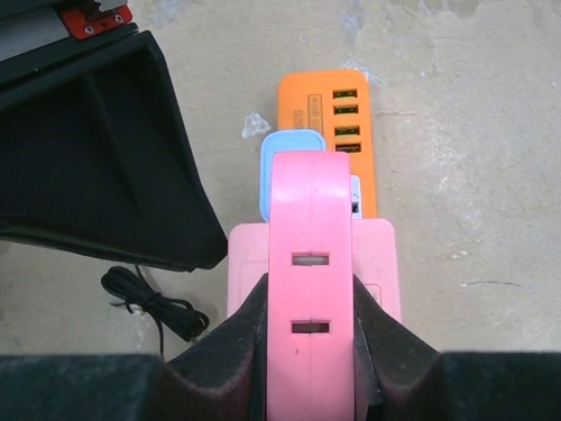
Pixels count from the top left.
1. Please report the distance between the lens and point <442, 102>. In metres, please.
0.279 m
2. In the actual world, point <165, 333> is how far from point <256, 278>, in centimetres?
11.5 cm
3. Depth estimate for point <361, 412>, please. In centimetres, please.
8.3 cm
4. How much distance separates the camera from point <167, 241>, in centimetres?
16.0 cm
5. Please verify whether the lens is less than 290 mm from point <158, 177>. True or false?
True
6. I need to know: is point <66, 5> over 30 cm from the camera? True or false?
False
